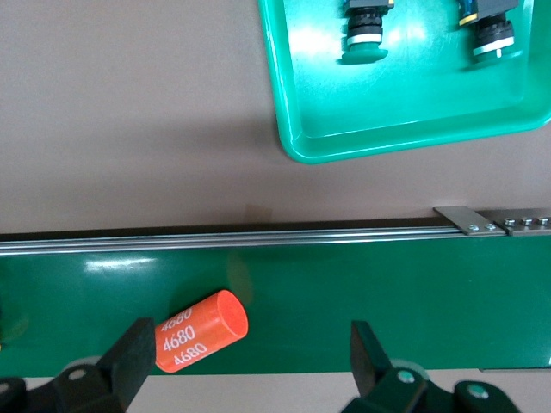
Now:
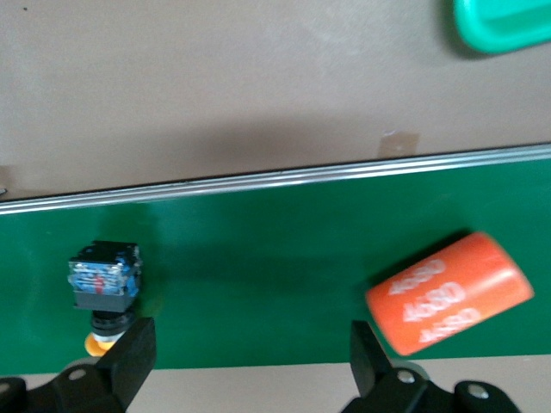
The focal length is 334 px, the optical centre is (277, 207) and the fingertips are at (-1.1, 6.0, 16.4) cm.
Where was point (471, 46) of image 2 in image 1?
[292, 158]
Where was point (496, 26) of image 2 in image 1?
[311, 144]
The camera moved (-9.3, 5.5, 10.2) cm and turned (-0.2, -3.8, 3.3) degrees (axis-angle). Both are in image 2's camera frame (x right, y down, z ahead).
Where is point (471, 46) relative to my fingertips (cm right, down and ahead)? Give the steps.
In image 1: (292, 158)
Lens distortion: small
Corrected for the turn = (292, 158) rotated by (0.2, 3.8, -3.3) degrees = (311, 155)
Shift in x = 311 − 471 = -160 px
Pixels from centre = 311 − 277 = 34 px
Depth = (focal length × move right − pixels from centre × move ahead) ÷ shift = (334 × (-9.3) − 34 × 10.2) ÷ (-160) = (-3106.2 − 346.8) ÷ (-160) = -3453 ÷ (-160) = 21.6 cm
Right of the camera ≈ 12.7 cm
Down from the camera ≈ -10.6 cm
From the fingertips = (right, down, depth) − fingertips = (12.7, -10.6, 21.6) − (-1.1, 6.0, 16.4) = (13.8, -16.6, 5.2) cm
Between the fingers? no
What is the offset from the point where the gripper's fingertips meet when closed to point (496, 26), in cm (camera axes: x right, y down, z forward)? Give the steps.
In image 1: (311, 144)
Lens distortion: small
Corrected for the turn = (311, 144) rotated by (0.2, 3.8, -3.3) degrees = (330, 140)
Shift in x = 330 − 496 = -166 px
Pixels from centre = 330 − 277 = 53 px
Depth = (focal length × move right − pixels from centre × move ahead) ÷ shift = (334 × (-9.3) − 53 × 10.2) ÷ (-166) = (-3106.2 − 540.6) ÷ (-166) = -3646.8 ÷ (-166) = 22.0 cm
Right of the camera ≈ 14.6 cm
Down from the camera ≈ -12.1 cm
From the fingertips = (right, down, depth) − fingertips = (14.6, -12.1, 22.0) − (-1.1, 6.0, 16.4) = (15.7, -18.1, 5.6) cm
Between the fingers? no
